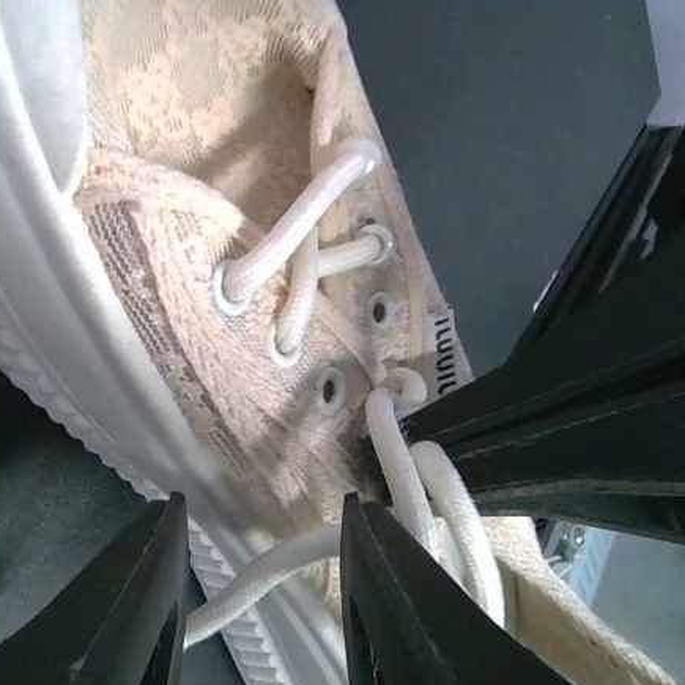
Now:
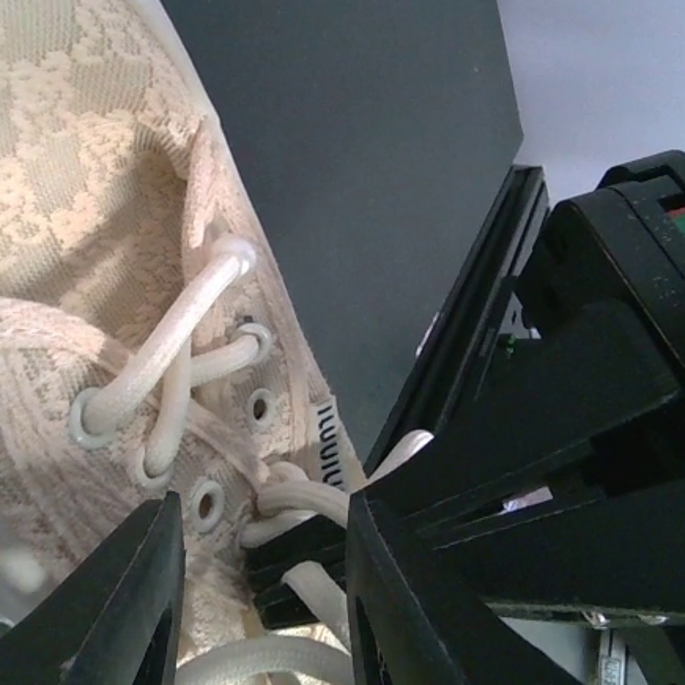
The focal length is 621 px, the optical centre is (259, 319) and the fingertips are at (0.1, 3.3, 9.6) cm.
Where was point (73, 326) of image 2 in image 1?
[216, 199]
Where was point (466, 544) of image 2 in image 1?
[590, 423]
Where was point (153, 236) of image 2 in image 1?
[281, 146]
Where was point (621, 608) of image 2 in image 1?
out of view
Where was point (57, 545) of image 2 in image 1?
[200, 394]
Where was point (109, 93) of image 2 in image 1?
out of view
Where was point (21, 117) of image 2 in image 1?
[170, 16]
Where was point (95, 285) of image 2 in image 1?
[229, 183]
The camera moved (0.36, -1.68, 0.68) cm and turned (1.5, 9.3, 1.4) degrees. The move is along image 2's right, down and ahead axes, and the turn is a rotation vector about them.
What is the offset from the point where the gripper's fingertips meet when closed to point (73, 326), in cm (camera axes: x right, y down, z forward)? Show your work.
In image 1: (216, 199)
Lens distortion: small
Corrected for the turn = (216, 199) rotated by (-1.5, -9.3, -1.4) degrees = (110, 215)
Disparity in y = 215 - 326 = -111 px
Pixels from centre = 215 - 319 = -104 px
Depth = (focal length * move down - pixels from centre * move ahead) / disparity = (621 * (-1.68) - (-104) * 0.68) / (-111) = (-1043.28 - (-70.72)) / (-111) = -972.56 / (-111) = 8.8 cm
Right of the camera = (x - centre x) * depth / focal length = (73 - 259) * 8.8 / 621 = -2.6 cm
Down from the camera = (y - centre y) * depth / focal length = (326 - 319) * 8.8 / 621 = 0.1 cm
Offset = (right, down, depth) - fingertips = (-2.6, 0.1, 8.8) - (0.1, 3.3, 9.6) = (-2.7, -3.2, -0.8) cm
Between the fingers? no
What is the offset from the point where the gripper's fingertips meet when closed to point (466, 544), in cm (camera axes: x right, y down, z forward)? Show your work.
In image 1: (590, 423)
Lens distortion: small
Corrected for the turn = (590, 423) rotated by (-1.5, -9.3, -1.4) degrees = (473, 426)
Disparity in y = 426 - 544 = -118 px
Pixels from centre = 426 - 319 = 107 px
Depth = (focal length * move down - pixels from centre * move ahead) / disparity = (621 * (-1.68) - 107 * 0.68) / (-118) = (-1043.28 - 72.76) / (-118) = -1116.04 / (-118) = 9.5 cm
Right of the camera = (x - centre x) * depth / focal length = (466 - 259) * 9.5 / 621 = 3.2 cm
Down from the camera = (y - centre y) * depth / focal length = (544 - 319) * 9.5 / 621 = 3.4 cm
Offset = (right, down, depth) - fingertips = (3.2, 3.4, 9.5) - (0.1, 3.3, 9.6) = (3.1, 0.1, -0.1) cm
Between the fingers? maybe
